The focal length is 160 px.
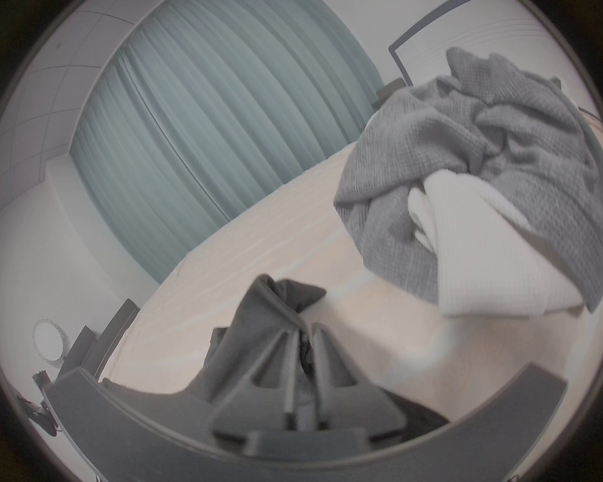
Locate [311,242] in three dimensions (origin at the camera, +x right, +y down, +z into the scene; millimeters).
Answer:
(13, 2, 217)

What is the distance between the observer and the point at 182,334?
0.209 metres

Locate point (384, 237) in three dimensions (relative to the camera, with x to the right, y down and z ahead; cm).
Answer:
(5.7, -0.3, 10.4)

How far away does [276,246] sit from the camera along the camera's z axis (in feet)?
0.888

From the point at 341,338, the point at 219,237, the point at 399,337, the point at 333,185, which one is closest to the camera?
the point at 399,337

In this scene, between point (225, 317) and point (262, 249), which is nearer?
point (225, 317)

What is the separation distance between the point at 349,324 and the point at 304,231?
0.173 metres

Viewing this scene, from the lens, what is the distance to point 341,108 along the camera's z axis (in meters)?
0.992

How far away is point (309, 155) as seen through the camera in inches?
45.05

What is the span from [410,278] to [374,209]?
60 millimetres

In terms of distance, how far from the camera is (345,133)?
109.2 centimetres

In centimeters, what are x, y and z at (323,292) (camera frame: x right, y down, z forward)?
(1.9, 4.3, 13.2)

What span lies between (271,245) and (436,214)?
0.248 m

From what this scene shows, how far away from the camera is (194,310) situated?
254 millimetres

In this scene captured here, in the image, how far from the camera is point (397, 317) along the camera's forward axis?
0.279ft

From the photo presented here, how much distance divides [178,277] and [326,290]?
760 millimetres

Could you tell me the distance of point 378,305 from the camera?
0.099 metres

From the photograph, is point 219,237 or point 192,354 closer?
point 192,354

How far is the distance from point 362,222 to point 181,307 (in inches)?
15.89

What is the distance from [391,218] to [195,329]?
28.3cm

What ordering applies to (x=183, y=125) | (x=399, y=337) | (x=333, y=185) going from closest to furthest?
(x=399, y=337), (x=333, y=185), (x=183, y=125)

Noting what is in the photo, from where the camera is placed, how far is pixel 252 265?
265 mm

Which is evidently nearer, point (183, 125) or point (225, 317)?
point (225, 317)
